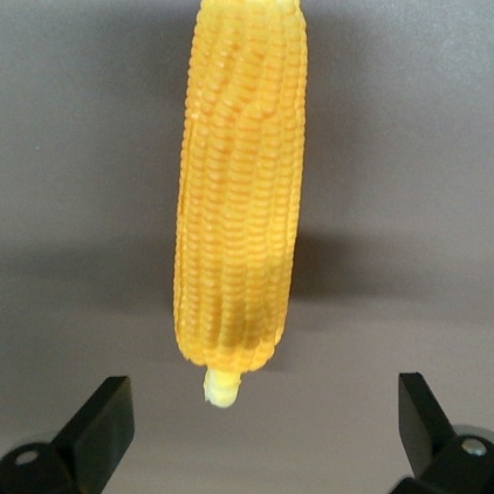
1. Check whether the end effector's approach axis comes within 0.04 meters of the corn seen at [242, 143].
No.
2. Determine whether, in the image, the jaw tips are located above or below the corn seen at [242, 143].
Below.
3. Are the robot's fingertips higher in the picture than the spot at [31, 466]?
Yes.
